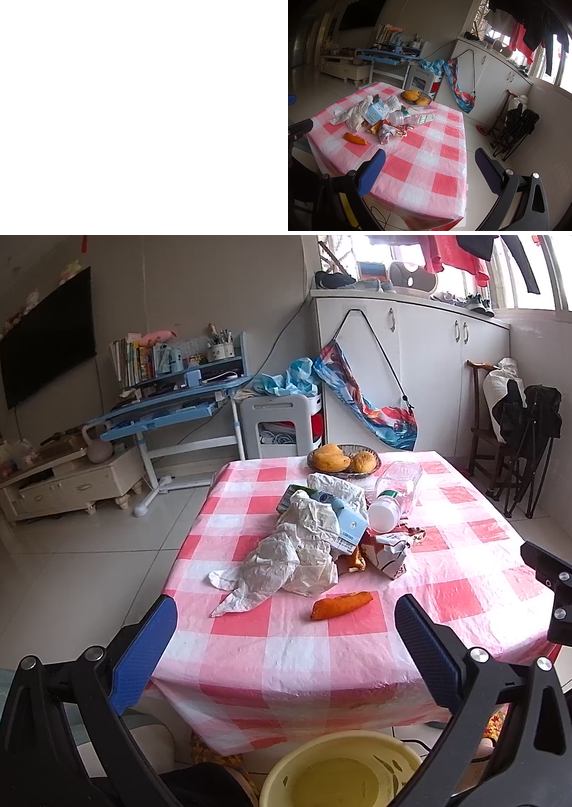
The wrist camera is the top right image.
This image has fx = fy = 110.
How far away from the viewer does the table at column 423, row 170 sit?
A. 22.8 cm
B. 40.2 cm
A.
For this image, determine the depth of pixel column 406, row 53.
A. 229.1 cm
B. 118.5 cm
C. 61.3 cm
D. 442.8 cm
B.
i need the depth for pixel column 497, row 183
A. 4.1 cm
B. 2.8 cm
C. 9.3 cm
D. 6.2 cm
D.
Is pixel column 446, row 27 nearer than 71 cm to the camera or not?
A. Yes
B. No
B.
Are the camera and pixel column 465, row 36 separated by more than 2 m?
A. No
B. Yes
A.
